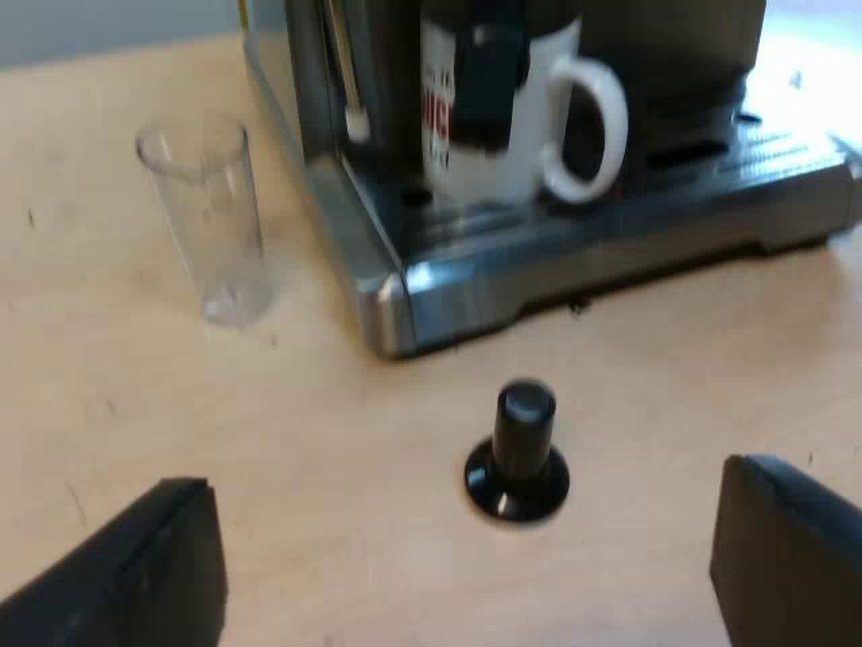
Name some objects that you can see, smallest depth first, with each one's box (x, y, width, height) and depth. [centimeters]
1. black coffee tamper: [465, 380, 105, 143]; 36.2 cm
2. clear plastic cup: [136, 115, 136, 213]; 41.0 cm
3. white mug: [422, 16, 207, 189]; 43.1 cm
4. silver espresso machine: [246, 0, 616, 357]; 47.4 cm

